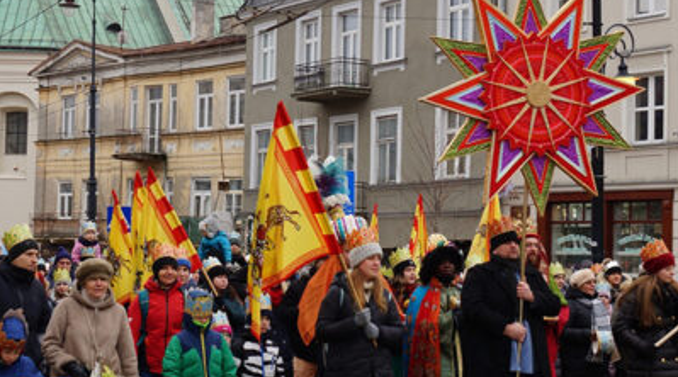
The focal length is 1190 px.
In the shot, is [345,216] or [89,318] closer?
[89,318]

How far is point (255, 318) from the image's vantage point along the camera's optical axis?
912cm

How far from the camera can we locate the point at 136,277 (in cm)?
1412

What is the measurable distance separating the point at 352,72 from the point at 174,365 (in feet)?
97.6

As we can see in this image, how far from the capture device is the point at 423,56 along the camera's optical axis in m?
35.4

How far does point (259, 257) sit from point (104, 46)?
143ft

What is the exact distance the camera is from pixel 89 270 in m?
8.38

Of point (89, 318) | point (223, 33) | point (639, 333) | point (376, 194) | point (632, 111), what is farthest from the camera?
point (223, 33)

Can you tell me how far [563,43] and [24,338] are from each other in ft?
18.4

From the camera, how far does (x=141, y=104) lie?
4918 centimetres

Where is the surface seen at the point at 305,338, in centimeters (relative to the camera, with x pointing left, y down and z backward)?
(26, 113, -890)

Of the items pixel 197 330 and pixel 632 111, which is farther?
pixel 632 111

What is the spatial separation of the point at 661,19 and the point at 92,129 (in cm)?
1740

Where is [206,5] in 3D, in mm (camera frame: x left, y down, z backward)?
(6228, -8563, -56162)

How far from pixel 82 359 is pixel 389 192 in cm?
2843

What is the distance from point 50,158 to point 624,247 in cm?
3173

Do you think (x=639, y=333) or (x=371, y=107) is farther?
(x=371, y=107)

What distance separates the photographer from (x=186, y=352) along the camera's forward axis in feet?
27.7

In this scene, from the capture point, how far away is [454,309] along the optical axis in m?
10.3

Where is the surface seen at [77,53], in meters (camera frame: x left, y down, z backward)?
(11.55, -5.96, -52.60)

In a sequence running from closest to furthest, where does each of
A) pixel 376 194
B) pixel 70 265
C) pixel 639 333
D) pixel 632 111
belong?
pixel 639 333, pixel 70 265, pixel 632 111, pixel 376 194

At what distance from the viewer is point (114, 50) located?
49.8 m

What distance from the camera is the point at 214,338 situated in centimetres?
855
